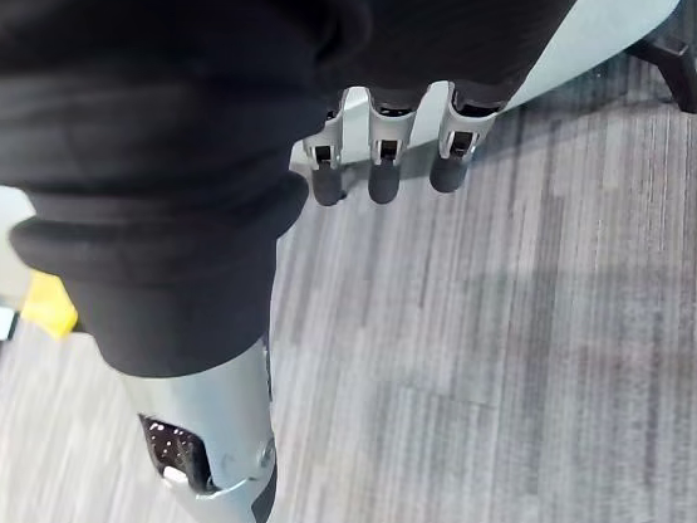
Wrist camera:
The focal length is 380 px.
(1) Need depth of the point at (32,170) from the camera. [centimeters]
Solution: About 4.5 cm from the camera.
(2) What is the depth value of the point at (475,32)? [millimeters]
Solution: Approximately 71 mm.
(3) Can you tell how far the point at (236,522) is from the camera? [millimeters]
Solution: Maybe 74 mm.
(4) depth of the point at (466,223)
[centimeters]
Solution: That's 65.3 cm.
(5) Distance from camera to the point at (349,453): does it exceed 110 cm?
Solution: no
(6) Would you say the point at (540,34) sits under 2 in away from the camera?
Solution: no
